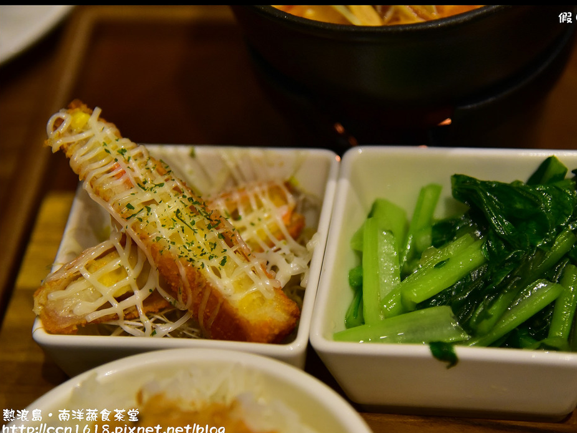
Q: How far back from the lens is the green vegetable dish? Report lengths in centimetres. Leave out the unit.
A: 29.7
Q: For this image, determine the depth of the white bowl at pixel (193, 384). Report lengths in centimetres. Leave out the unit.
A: 26.9
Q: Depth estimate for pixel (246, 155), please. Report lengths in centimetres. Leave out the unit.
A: 34.5
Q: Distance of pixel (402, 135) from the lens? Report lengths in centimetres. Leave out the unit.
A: 34.3
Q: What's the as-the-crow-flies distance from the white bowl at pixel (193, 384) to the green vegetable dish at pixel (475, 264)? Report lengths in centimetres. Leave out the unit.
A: 9.8
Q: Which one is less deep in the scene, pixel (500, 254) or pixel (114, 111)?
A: pixel (500, 254)
